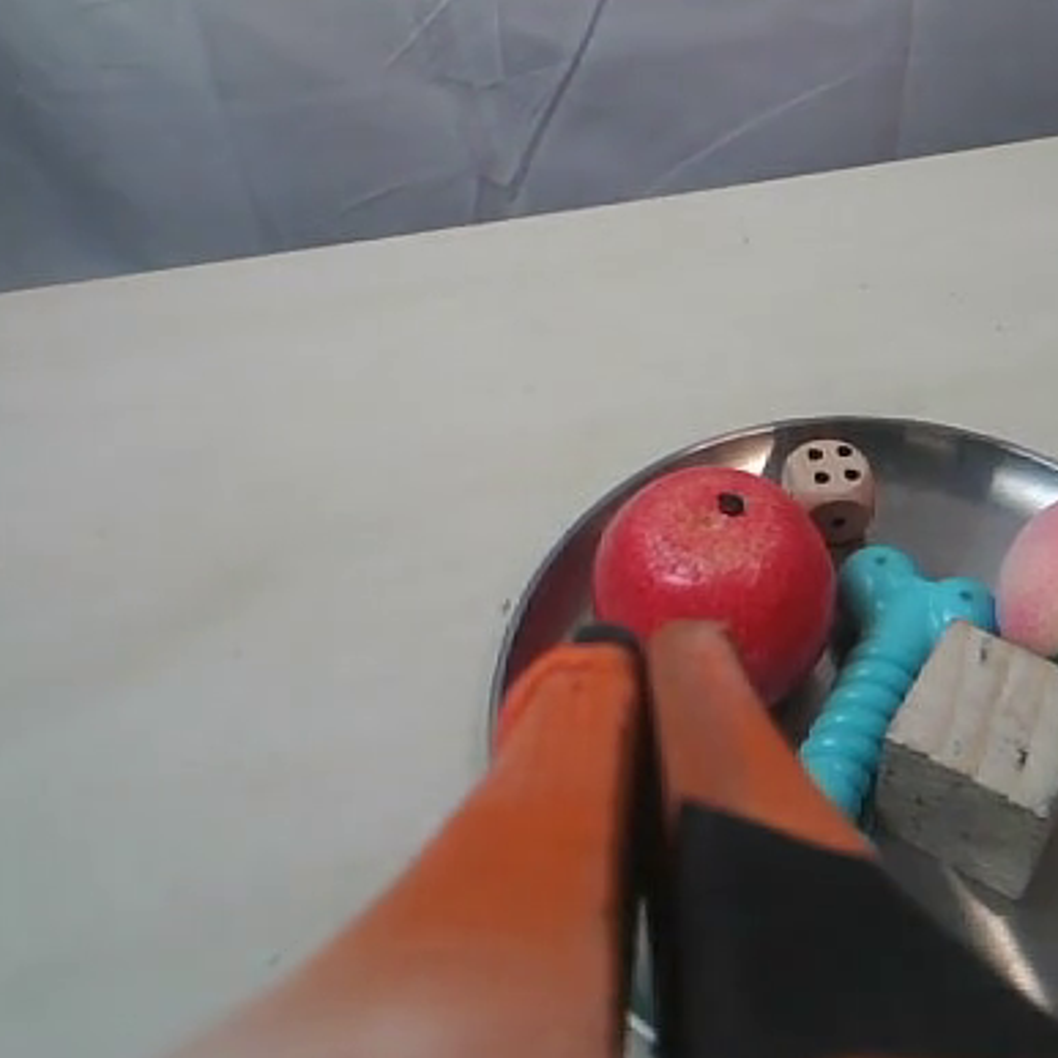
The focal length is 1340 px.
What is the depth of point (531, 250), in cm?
67.0
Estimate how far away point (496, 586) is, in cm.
50.8
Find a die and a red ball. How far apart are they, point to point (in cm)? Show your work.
Die: pixel (832, 479), depth ≈ 50.6 cm
Red ball: pixel (709, 545), depth ≈ 42.8 cm
Gap across the image ≈ 5.3 cm
Depth gap = 50.6 − 42.8 = 7.8 cm
Total distance = √(gap across the image² + depth gap²) = √(5.3² + 7.8²) = 9.4 cm
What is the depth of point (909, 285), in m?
0.647
